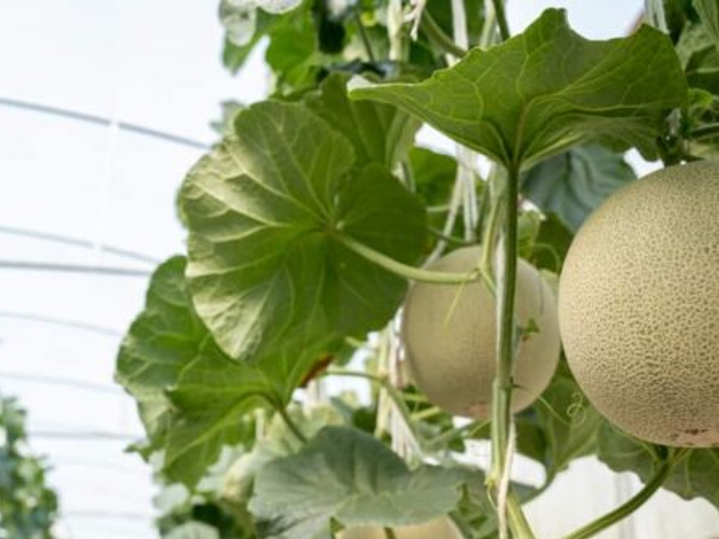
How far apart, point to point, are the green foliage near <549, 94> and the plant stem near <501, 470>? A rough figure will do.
A straight line from the green foliage near <549, 94> to the plant stem near <501, 470> would be 26 cm long.
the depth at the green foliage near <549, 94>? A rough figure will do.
The green foliage near <549, 94> has a depth from the camera of 109 cm.
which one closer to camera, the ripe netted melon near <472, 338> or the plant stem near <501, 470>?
Comparing the ripe netted melon near <472, 338> with the plant stem near <501, 470>, the nearer to the camera is the plant stem.
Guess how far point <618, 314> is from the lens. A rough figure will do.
Seen from the camera, point <618, 314> lies at a depth of 101 cm.
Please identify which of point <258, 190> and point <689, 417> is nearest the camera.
In the comparison between point <258, 190> and point <689, 417>, the closer to the camera is point <689, 417>.
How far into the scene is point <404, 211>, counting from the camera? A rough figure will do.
From the viewpoint of this photo, point <404, 211> is 148 cm away.
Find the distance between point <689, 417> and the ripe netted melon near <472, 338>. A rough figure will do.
Going straight from point <689, 417> to the ripe netted melon near <472, 338> covers 34 cm.
